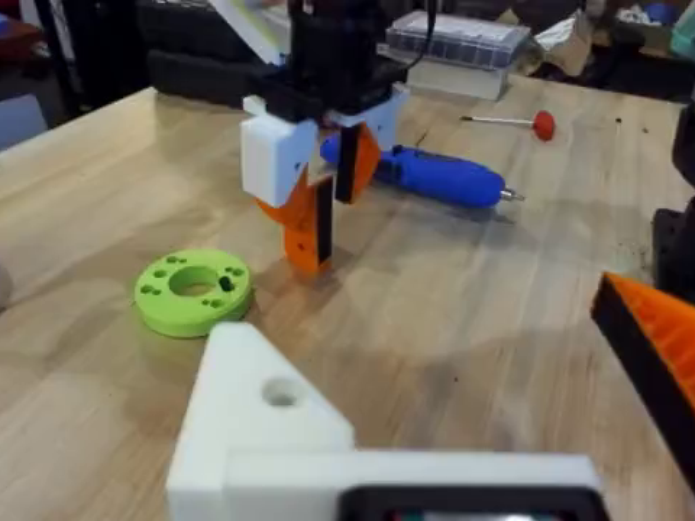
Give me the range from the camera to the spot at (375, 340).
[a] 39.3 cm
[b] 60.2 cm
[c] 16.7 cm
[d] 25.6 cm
[a] 39.3 cm
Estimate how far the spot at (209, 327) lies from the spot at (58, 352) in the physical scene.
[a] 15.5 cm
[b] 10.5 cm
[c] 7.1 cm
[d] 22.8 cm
[b] 10.5 cm
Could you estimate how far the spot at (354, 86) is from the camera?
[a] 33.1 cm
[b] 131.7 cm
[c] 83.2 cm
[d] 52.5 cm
[a] 33.1 cm
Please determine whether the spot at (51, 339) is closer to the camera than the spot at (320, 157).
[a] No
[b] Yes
[b] Yes
